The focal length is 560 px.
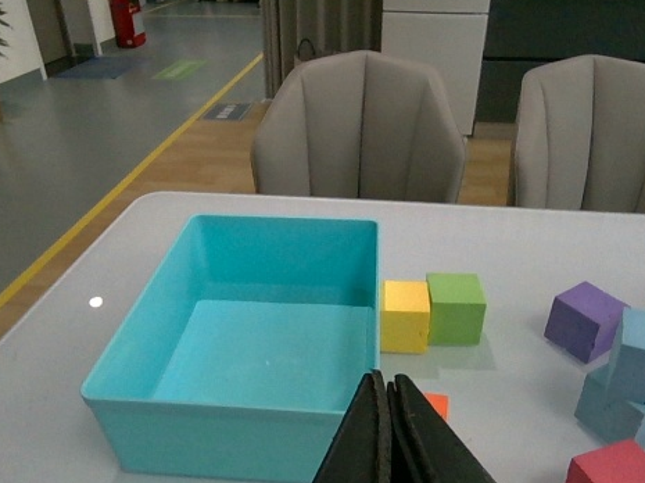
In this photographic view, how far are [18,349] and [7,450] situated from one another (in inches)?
6.18

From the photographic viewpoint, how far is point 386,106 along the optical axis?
3.691ft

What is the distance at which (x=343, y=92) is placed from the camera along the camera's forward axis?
113.8 cm

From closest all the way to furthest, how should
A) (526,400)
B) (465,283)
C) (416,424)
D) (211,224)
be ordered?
(416,424) < (526,400) < (465,283) < (211,224)

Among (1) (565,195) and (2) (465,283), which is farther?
(1) (565,195)

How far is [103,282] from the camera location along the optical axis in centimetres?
75.4

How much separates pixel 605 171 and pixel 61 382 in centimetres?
104.3

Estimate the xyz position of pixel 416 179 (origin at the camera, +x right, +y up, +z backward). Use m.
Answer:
(0.194, 0.126, -1.146)

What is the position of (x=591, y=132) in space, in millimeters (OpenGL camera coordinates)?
(538, 217, -1106)

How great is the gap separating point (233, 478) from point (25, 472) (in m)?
0.19

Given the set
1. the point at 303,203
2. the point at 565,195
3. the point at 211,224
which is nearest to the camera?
the point at 211,224

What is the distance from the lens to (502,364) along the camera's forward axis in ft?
1.96

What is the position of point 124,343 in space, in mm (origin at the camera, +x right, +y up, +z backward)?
(-181, -93, -503)

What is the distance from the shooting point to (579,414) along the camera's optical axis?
52.2cm

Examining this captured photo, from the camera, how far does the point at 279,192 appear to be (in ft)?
3.94

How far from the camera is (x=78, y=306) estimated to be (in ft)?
2.32

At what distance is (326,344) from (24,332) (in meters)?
0.36

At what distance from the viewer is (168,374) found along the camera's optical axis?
58.9 cm

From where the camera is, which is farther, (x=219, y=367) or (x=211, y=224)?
(x=211, y=224)

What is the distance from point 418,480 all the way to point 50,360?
63.8 cm

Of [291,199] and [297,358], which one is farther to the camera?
[291,199]

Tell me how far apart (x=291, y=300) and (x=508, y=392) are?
28.4cm

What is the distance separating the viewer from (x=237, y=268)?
28.48 inches
